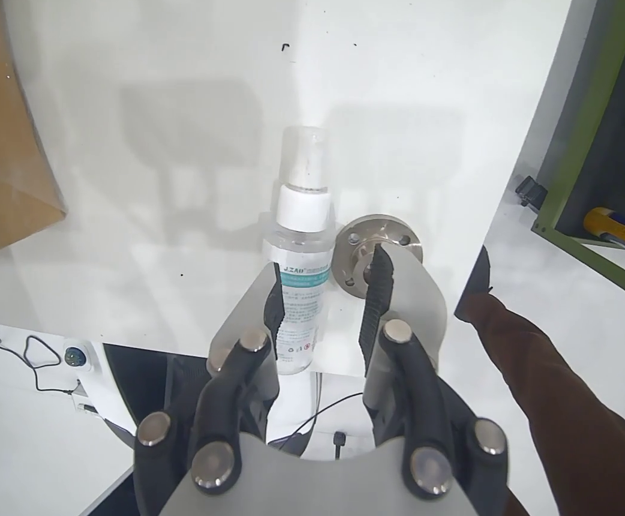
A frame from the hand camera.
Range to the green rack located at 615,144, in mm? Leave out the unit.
558
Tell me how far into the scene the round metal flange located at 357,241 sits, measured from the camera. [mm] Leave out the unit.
170
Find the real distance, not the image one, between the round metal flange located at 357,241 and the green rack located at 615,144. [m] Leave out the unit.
0.79
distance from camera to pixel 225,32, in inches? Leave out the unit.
5
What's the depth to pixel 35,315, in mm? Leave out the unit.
230
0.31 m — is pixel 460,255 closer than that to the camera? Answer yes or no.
Yes
